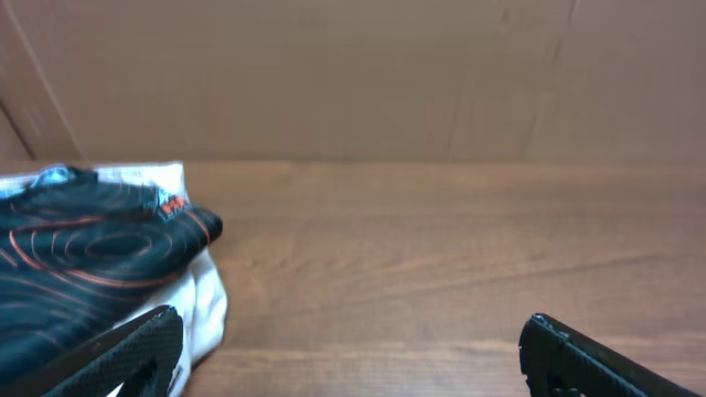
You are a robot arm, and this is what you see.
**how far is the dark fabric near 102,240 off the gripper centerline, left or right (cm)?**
left: 21.3 cm

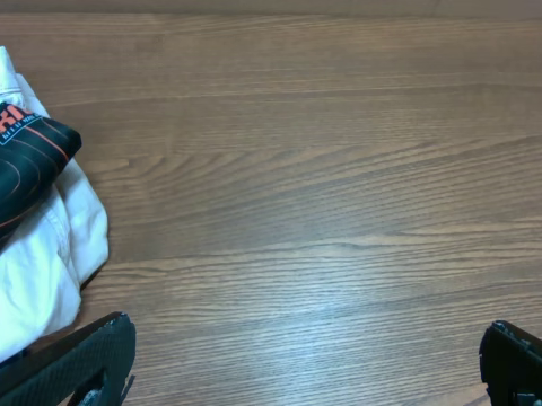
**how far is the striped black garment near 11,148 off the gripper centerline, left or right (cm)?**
left: 22.8 cm

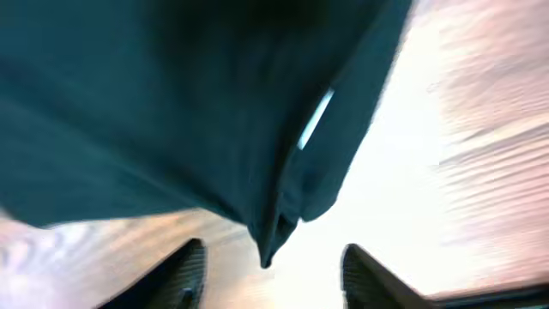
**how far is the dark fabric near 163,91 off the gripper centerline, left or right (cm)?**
left: 6.1 cm

